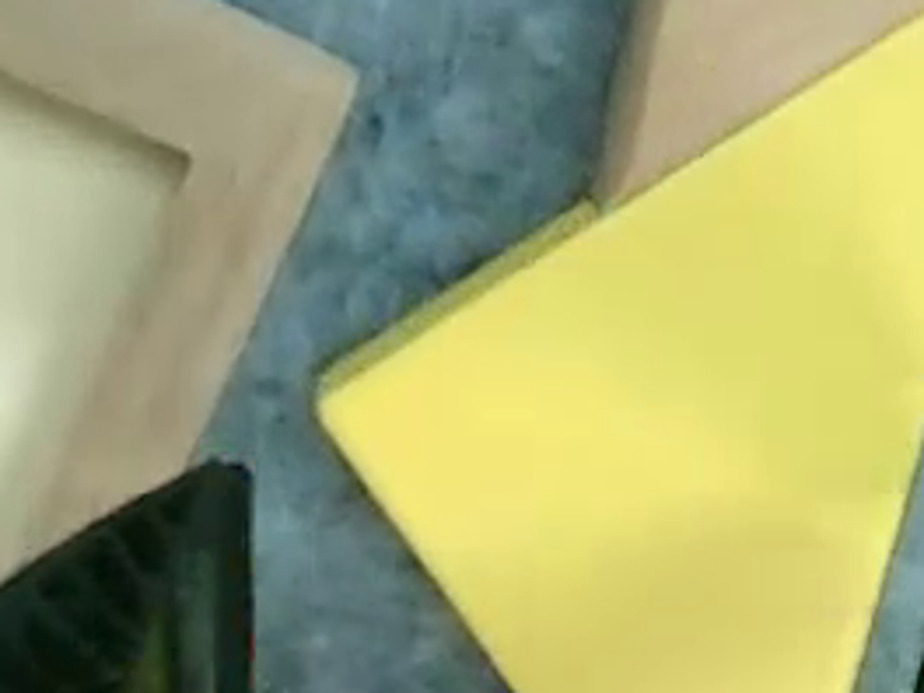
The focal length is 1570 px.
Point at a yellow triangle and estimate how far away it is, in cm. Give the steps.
Position in the image: (642, 442)
Edges: (406, 326), (911, 470)
Apparent size = sqrt((911 - 406)**2 + (470 - 326)**2) = 525 px
Physical size ~ 4.5 cm
Distance = focal length * physical size / apparent size = 1570 * 4.5 / 525 = 13.5 cm
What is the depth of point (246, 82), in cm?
13.1
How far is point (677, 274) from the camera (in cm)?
13.1
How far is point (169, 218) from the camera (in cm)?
13.3
